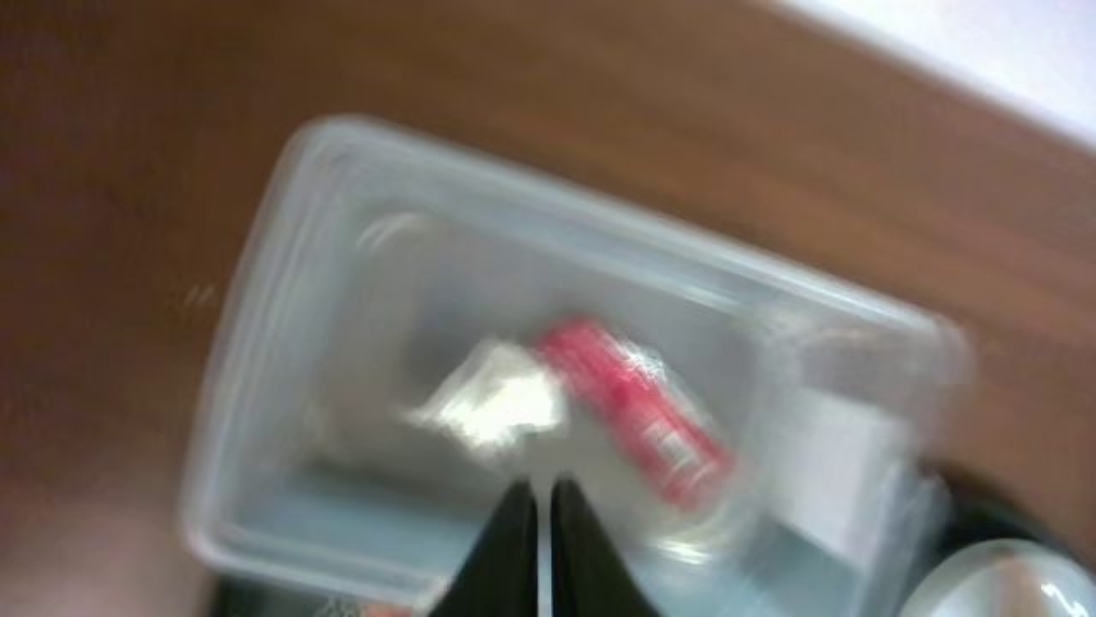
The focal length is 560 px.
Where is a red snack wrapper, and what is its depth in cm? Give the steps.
Location: (610, 371)
Opposite edges: (567, 321), (713, 489)
Size in pixels = sqrt((713 - 567)^2 + (489 - 321)^2) = 223 px
True size: about 14.5 cm
Distance = focal length * true size / size in pixels = 560 * 14.5 / 223 = 36.4 cm
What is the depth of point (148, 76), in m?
0.293
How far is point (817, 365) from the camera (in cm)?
37.0
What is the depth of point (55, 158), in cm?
28.7
